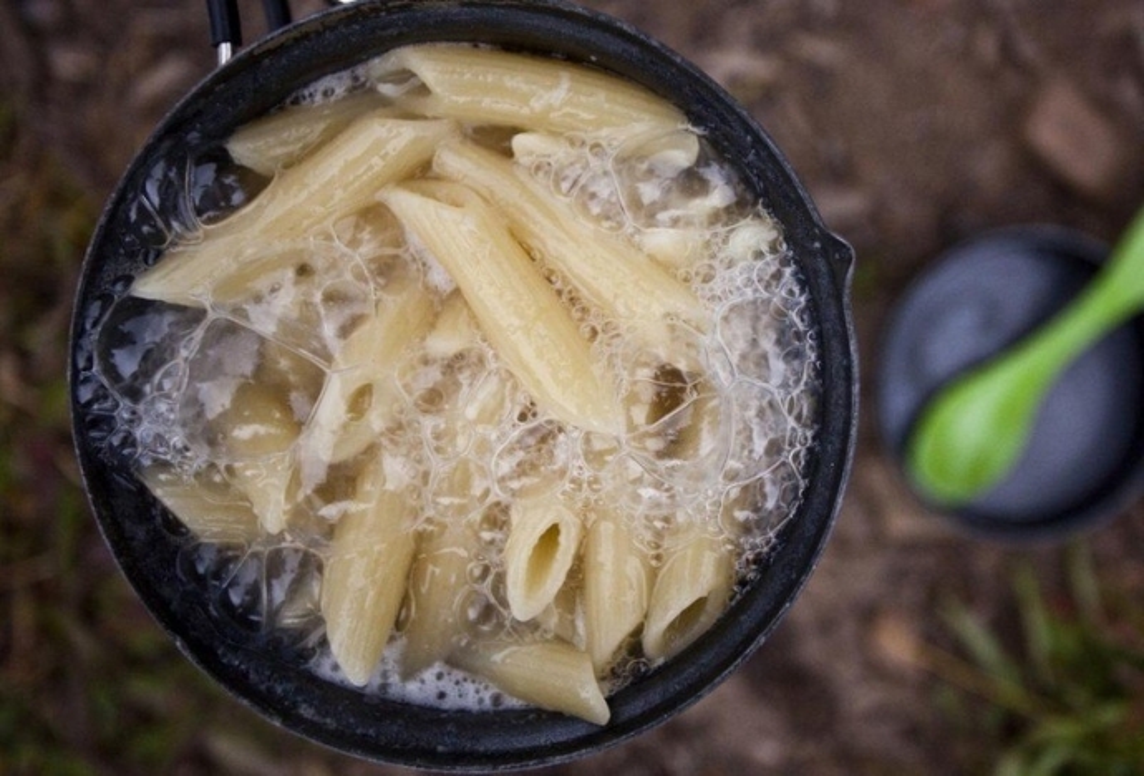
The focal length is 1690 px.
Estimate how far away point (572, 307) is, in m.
0.292
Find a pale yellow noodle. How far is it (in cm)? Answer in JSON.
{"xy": [519, 92], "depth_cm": 28.2}
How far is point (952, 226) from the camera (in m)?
0.416
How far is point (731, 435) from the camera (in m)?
0.289
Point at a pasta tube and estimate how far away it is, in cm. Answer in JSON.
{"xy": [297, 204], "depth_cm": 28.0}
